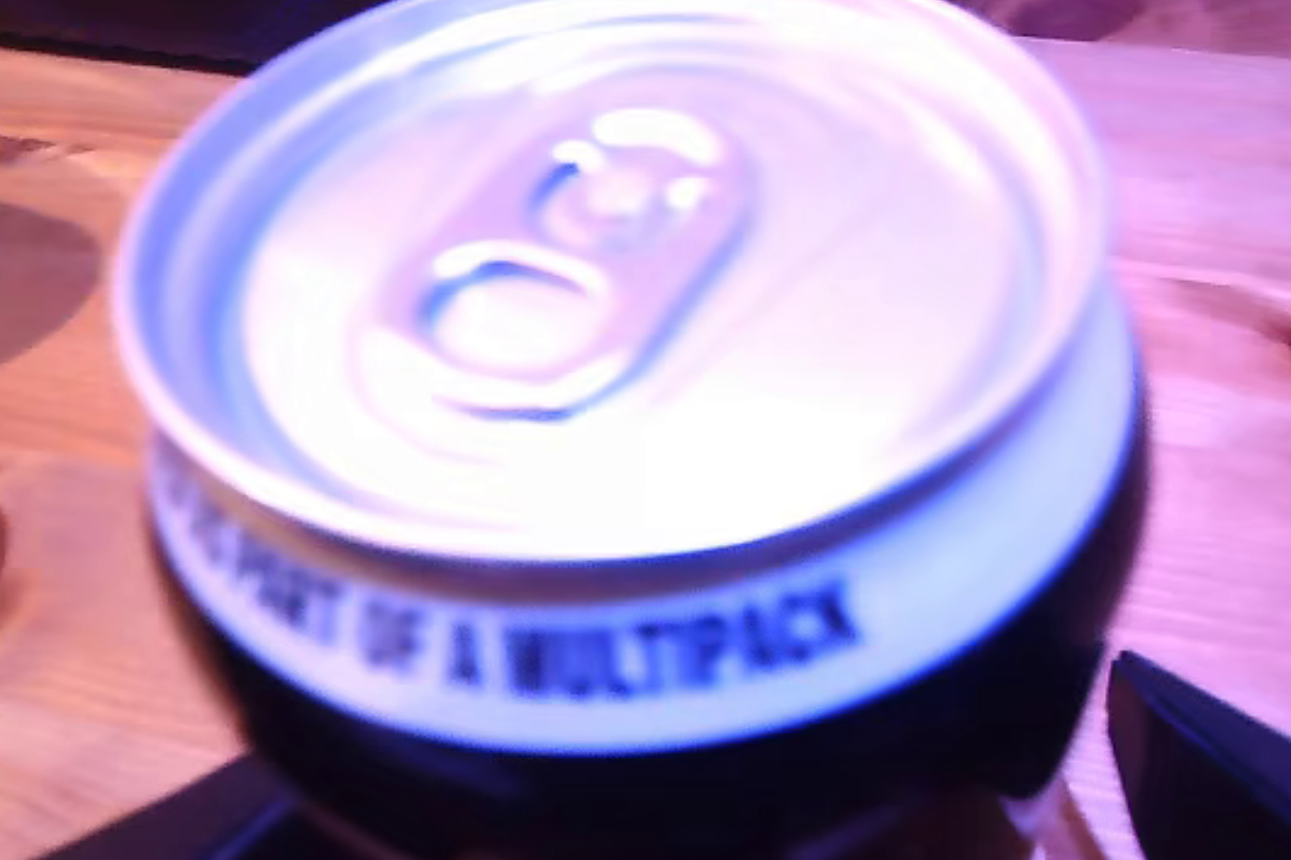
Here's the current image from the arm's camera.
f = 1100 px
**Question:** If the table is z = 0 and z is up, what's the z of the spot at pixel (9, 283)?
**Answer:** 0.0 inches.

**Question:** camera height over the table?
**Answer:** 5.8 inches.

